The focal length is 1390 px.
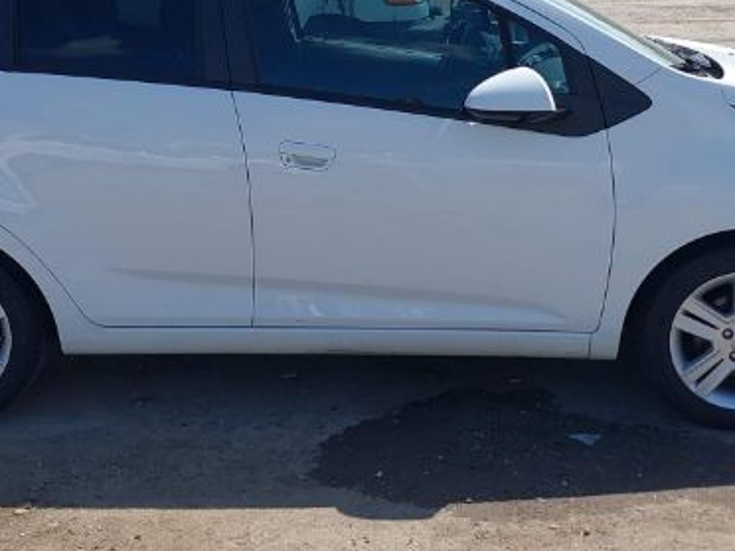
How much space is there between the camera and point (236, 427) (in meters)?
5.25

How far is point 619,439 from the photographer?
16.6 ft

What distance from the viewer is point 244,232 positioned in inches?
198

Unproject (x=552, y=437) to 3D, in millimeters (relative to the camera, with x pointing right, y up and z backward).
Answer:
(664, -579, -5076)

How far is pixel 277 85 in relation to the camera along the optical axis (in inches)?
195

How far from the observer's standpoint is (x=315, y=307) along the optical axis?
5.11m

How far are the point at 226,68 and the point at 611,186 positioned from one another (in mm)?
1443

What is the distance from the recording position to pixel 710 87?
502 cm

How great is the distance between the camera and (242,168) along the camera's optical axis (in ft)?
16.2

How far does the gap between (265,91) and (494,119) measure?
829 millimetres

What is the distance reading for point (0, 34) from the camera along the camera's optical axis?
5.05m

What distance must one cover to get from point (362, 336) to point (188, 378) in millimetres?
974

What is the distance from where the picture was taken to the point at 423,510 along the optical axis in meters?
4.56

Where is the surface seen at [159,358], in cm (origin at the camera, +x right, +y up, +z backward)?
(-90, -35, -599)

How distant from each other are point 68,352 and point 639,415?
216cm

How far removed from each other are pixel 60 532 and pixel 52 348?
60.7 inches

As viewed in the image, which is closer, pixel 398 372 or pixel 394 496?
pixel 394 496

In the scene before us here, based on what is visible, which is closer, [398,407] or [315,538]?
[315,538]

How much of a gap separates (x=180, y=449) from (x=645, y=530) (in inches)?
66.1

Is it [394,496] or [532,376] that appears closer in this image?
[394,496]

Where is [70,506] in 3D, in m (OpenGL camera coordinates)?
(-0.99, -0.76, -4.64)
